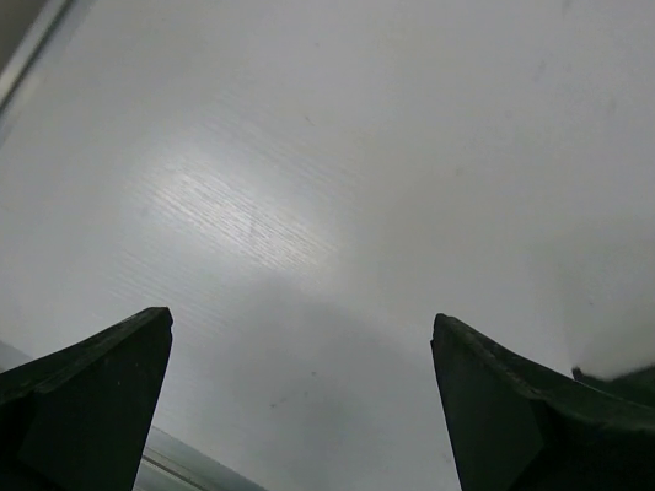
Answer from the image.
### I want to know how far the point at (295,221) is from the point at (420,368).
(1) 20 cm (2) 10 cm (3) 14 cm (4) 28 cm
(3)

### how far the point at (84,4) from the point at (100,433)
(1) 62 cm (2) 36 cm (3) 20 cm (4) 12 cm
(2)

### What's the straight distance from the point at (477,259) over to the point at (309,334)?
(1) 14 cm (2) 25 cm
(1)

